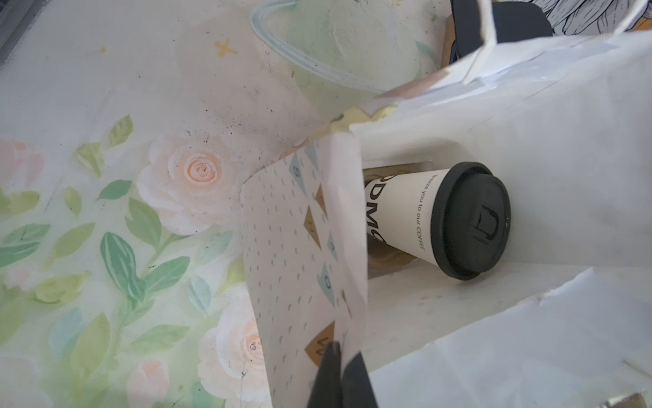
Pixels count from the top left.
In camera coordinates, pixel (x=163, y=91) has a depth of 30.6 cm.
In this image, the depth of pixel (x=574, y=107) is roughly 16.9 cm.
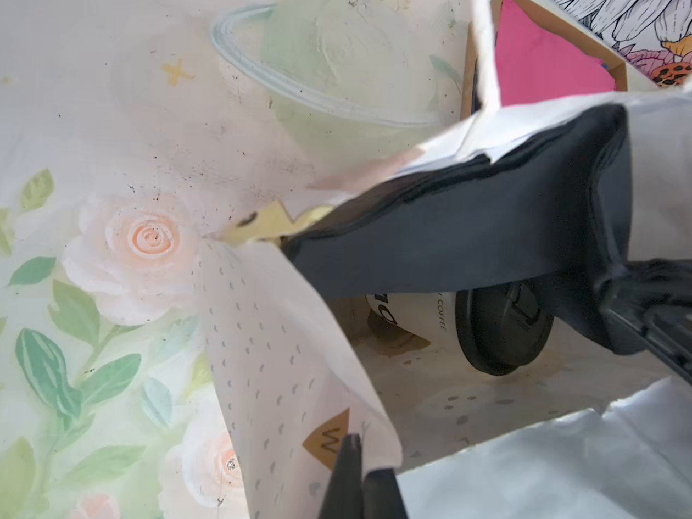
In camera coordinates, pixel (x=422, y=65) has a depth of 40.2 cm.
In this image, the depth of pixel (x=198, y=448) is roughly 28.7 cm.
